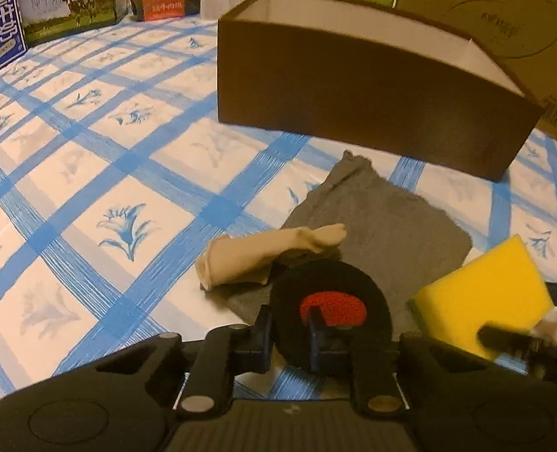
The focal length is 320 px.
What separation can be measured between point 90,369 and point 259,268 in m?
0.136

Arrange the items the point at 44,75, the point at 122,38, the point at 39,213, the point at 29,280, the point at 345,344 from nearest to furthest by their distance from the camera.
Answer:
the point at 345,344 < the point at 29,280 < the point at 39,213 < the point at 44,75 < the point at 122,38

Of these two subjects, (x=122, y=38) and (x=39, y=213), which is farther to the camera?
(x=122, y=38)

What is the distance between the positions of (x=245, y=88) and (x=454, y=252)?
24.6 centimetres

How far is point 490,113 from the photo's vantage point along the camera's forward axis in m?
0.258

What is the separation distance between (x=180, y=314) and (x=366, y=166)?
204mm

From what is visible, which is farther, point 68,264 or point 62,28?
point 62,28

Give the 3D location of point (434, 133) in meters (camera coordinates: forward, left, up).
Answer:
(0.295, -0.161, 0.098)

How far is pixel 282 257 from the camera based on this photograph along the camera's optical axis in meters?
0.207

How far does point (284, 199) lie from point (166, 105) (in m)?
0.203

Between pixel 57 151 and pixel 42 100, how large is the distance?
17.6cm

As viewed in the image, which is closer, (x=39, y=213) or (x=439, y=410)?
(x=439, y=410)

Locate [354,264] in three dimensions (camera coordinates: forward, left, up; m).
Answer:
(0.226, -0.055, -0.028)

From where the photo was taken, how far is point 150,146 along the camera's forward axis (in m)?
0.301

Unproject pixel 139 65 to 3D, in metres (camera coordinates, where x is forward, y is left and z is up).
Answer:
(0.427, 0.222, 0.255)

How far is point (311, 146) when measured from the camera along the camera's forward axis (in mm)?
318

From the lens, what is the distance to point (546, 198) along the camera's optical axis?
1.047ft

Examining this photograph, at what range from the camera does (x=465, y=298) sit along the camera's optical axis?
0.181 metres

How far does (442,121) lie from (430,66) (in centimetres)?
6.3

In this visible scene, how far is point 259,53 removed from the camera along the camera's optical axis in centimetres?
26.4

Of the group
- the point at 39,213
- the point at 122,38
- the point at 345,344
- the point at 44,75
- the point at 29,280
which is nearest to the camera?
the point at 345,344

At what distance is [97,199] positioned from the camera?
253 millimetres

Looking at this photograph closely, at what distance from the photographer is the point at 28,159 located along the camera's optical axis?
0.281m
